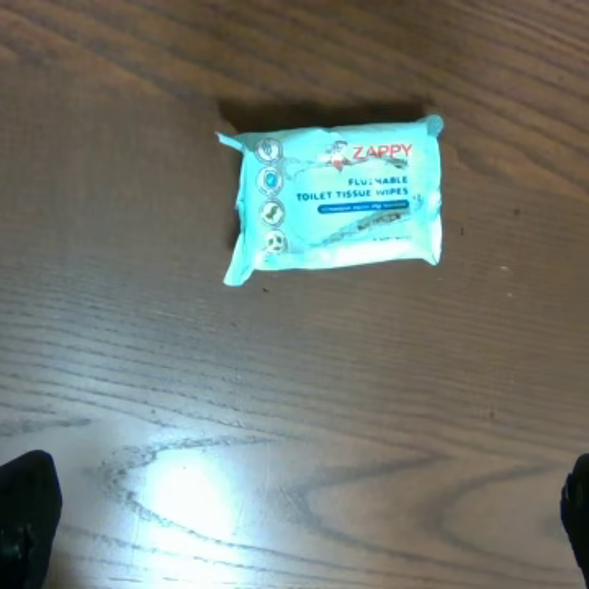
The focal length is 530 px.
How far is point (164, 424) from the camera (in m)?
0.31
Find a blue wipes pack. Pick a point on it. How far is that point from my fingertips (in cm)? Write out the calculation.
Where the fingertips would meet: at (302, 483), depth ≈ 9.5 cm
Blue wipes pack: at (339, 203), depth ≈ 27.5 cm
Forward = object depth - fingertip depth = 27.5 - 9.5 = 18.0 cm
Right of the fingertips ≈ 1.7 cm
Down from the fingertips ≈ -8.1 cm
Straight-line distance = sqrt(forward^2 + right^2 + down^2) = sqrt(18.0^2 + 1.7^2 + (-8.1)^2) = 19.8 cm
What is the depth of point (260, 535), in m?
0.33
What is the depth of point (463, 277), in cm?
33.2
